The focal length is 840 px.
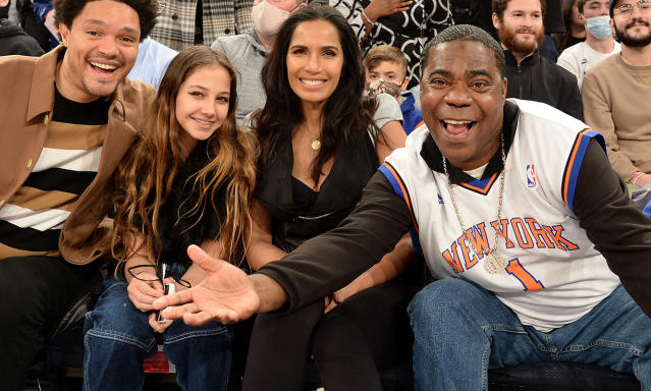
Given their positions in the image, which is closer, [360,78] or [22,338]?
[22,338]

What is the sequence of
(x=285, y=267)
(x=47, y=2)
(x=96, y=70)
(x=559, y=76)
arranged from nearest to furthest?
1. (x=285, y=267)
2. (x=96, y=70)
3. (x=559, y=76)
4. (x=47, y=2)

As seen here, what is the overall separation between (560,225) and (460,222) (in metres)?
0.28

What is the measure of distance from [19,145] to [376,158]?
117cm

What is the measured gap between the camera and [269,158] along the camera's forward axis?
2.86 metres

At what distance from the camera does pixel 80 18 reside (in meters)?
2.86

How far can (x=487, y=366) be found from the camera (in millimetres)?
2302

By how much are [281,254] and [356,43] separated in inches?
30.8

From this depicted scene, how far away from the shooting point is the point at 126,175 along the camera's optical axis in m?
2.76

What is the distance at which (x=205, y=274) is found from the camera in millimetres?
2706

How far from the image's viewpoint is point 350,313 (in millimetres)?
2398

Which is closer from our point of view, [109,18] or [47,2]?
[109,18]

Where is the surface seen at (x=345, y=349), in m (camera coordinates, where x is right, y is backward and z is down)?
(0.06, -2.26, 0.42)

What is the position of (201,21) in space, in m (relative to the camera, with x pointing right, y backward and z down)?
(-0.74, -5.10, -1.04)

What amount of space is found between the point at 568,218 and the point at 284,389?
0.93 m

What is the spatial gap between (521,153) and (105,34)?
1418 millimetres

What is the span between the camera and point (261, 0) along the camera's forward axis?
4.13m

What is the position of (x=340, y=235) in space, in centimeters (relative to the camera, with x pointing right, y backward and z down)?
(4, -234, 11)

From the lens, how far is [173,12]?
16.3 feet

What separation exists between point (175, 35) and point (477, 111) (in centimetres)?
301

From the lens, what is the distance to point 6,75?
2.80 metres

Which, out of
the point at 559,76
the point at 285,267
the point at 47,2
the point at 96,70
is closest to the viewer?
the point at 285,267

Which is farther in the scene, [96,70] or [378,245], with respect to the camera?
[96,70]
